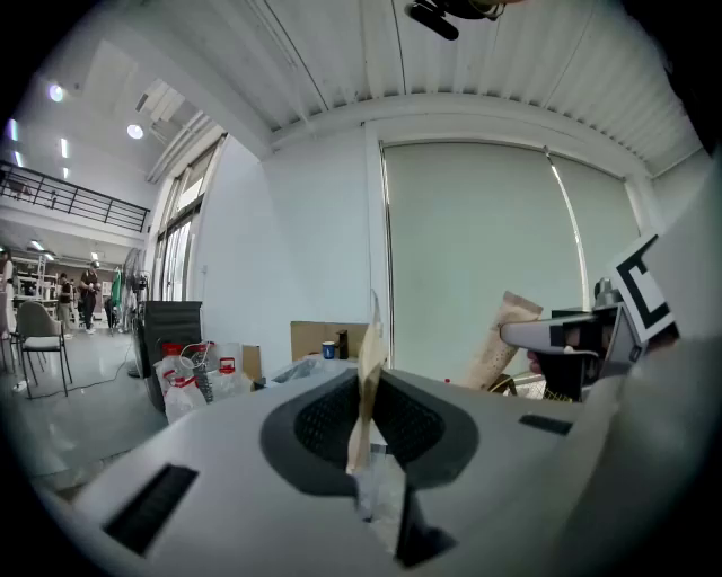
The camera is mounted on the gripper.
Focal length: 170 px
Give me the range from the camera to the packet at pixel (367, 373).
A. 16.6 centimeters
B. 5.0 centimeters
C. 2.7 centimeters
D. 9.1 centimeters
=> D.
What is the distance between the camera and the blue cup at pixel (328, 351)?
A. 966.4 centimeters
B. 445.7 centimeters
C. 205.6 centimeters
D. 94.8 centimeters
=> D.
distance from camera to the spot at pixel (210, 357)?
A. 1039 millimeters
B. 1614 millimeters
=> A.
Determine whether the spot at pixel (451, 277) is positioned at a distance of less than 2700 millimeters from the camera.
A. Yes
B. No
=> A.
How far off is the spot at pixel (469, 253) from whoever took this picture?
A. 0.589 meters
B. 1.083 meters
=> B.
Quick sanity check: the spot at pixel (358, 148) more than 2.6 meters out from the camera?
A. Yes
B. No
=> B.
